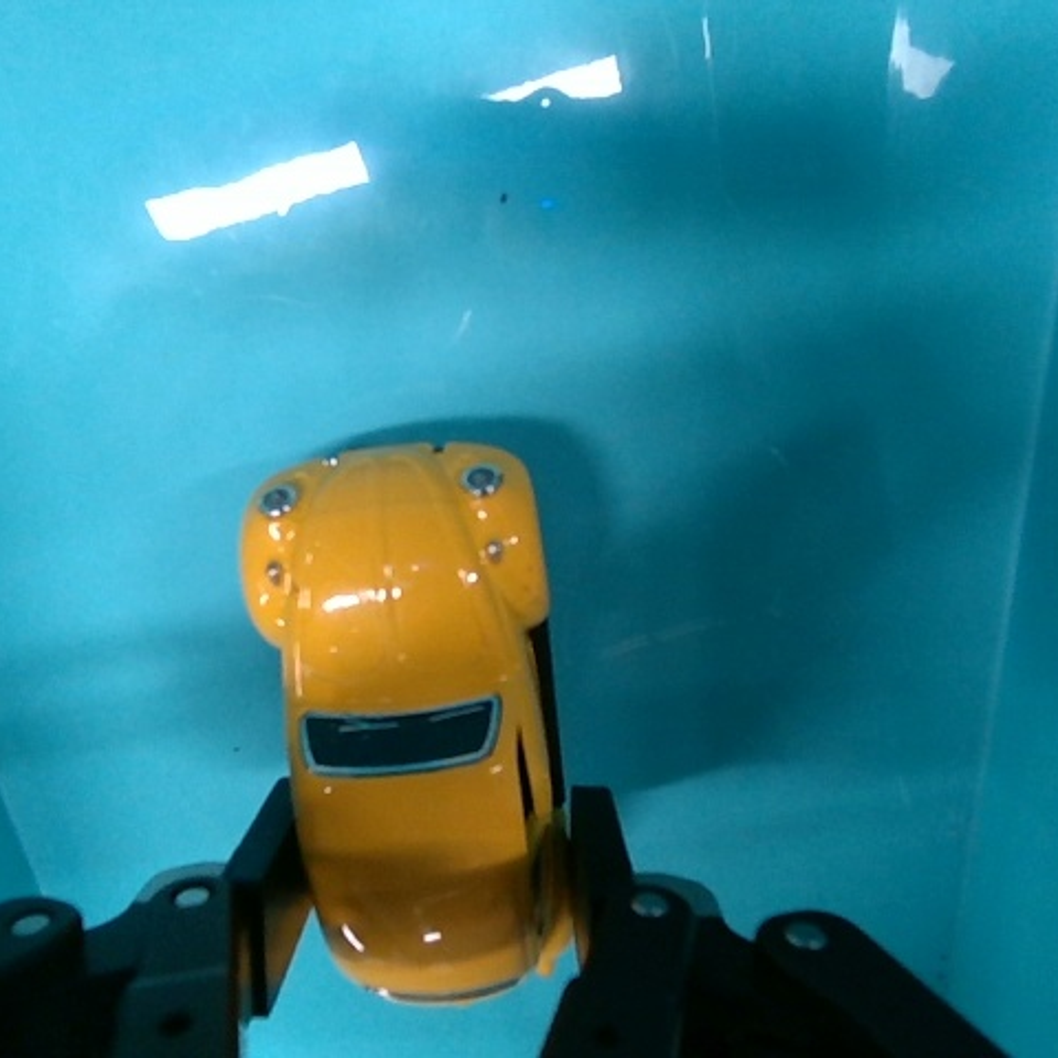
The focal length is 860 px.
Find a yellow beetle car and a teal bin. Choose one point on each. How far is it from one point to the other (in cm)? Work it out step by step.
Yellow beetle car: pixel (415, 730), depth ~ 12.6 cm
Teal bin: pixel (821, 331), depth ~ 14.4 cm
Gap in the image plane ~ 9.2 cm
Depth gap = 14.4 - 12.6 = 1.8 cm
Straight-line distance = sqrt(gap in the image plane**2 + depth gap**2) = sqrt(9.2**2 + 1.8**2) = 9.4 cm
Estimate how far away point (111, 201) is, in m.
0.15
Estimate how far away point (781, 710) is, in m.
0.17
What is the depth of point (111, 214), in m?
0.15
